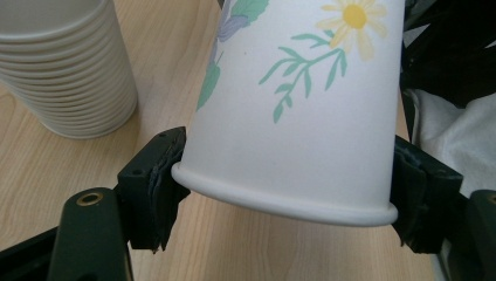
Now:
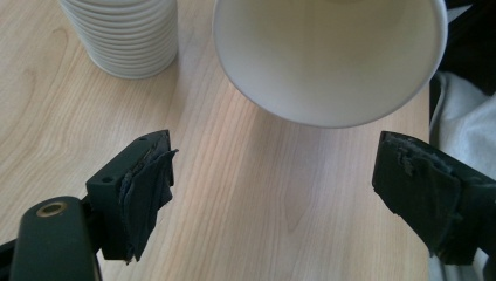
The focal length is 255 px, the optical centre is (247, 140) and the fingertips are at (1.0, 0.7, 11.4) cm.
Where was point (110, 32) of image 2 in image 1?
[59, 95]
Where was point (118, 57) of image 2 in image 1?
[71, 118]
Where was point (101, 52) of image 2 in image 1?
[51, 115]
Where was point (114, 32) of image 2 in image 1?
[63, 94]
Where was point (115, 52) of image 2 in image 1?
[66, 113]
